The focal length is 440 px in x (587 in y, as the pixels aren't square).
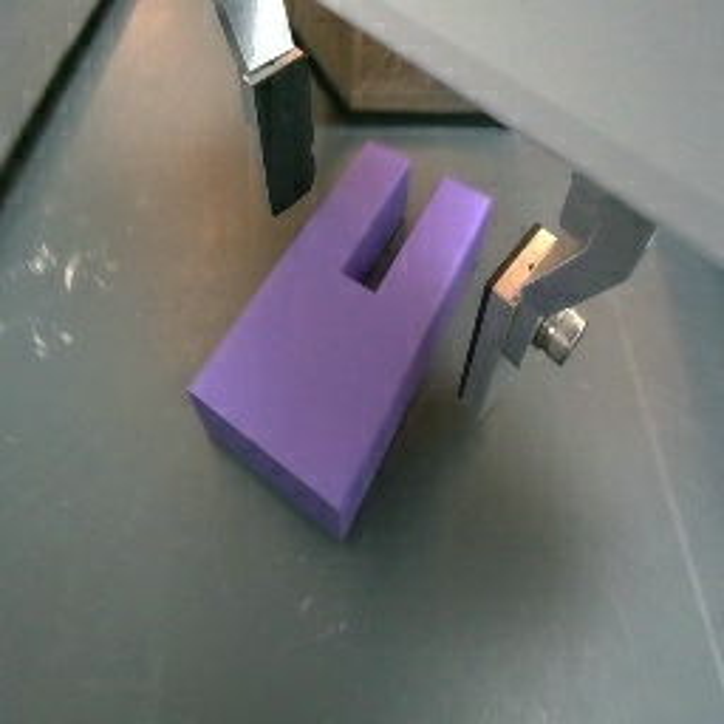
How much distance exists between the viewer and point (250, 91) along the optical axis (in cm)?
14.1

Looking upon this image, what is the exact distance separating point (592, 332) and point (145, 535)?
0.15 metres

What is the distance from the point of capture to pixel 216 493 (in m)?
0.13

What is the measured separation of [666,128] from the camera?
5.5cm

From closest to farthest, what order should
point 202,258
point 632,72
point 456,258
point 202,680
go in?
point 632,72
point 202,680
point 456,258
point 202,258

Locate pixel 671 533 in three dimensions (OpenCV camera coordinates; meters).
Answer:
(0.091, 0.037, 0.125)

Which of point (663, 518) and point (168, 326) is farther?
point (168, 326)

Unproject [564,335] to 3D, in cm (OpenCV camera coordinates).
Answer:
(5.3, -0.5, 11.1)

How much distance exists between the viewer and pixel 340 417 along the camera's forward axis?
120mm

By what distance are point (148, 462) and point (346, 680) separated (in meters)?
0.08

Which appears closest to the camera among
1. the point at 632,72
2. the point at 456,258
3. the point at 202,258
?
the point at 632,72

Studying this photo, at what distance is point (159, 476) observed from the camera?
0.443ft

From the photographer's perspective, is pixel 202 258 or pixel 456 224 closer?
pixel 456 224

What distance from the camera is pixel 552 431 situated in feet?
0.46

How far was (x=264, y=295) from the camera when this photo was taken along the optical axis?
0.503 ft

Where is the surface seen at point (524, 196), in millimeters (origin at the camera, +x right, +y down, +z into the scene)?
(72, -53, 186)

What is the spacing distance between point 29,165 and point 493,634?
239 millimetres

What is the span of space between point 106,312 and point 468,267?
134 millimetres

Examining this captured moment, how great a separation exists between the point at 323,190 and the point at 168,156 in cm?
7.6

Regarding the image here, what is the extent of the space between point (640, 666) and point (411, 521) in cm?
6.3

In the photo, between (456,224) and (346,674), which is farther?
(456,224)

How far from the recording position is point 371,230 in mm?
162

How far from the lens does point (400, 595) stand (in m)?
0.12
